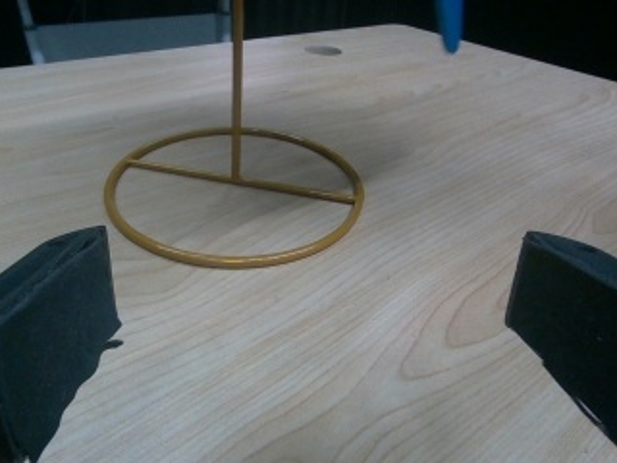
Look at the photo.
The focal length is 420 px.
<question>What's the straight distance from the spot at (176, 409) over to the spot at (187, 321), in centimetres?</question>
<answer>4.0 centimetres</answer>
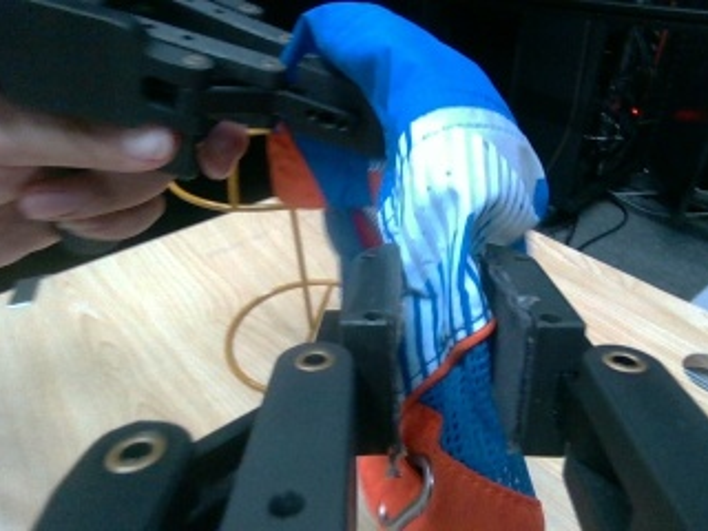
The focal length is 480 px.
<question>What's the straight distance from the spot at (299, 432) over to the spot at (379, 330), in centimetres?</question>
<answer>2.2 centimetres</answer>
